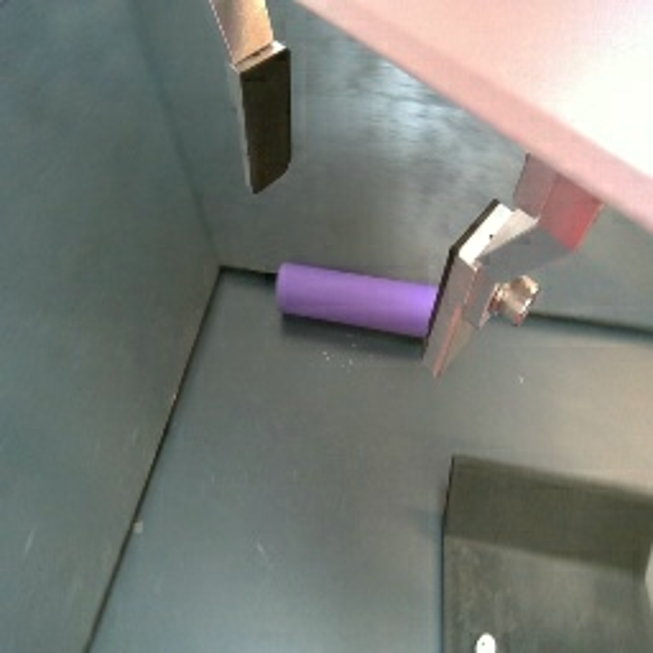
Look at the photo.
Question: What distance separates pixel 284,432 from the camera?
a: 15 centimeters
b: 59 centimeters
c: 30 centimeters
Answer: c

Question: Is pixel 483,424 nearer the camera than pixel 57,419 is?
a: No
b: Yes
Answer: a

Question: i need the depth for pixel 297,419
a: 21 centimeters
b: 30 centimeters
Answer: b

